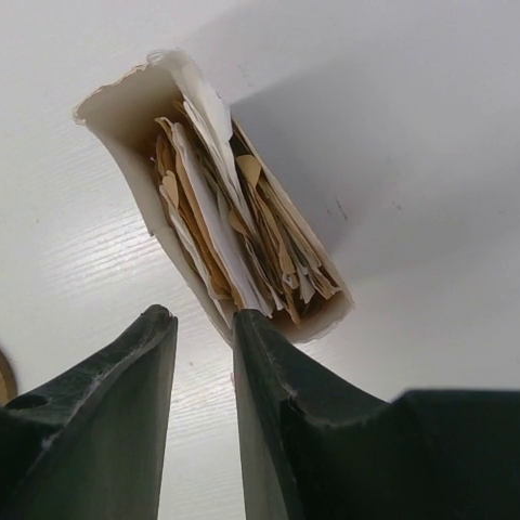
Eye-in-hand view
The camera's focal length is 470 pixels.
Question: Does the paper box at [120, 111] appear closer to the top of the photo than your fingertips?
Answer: yes

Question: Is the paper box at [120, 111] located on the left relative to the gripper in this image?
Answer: yes

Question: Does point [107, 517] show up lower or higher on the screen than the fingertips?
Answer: lower

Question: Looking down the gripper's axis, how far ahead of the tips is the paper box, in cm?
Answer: 10.4 centimeters

